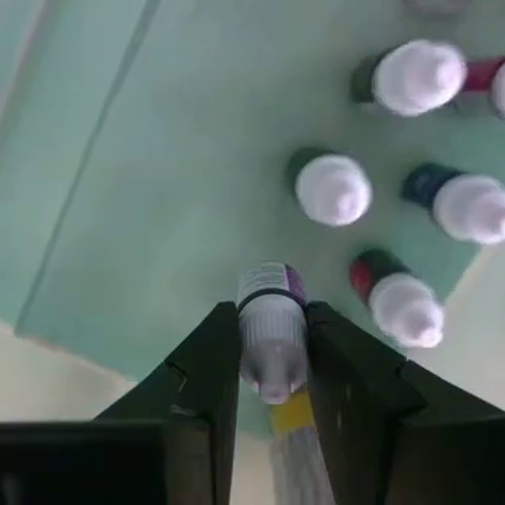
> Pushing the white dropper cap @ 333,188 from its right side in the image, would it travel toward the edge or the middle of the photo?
The middle.
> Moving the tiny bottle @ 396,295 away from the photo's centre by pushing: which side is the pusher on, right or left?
Left.
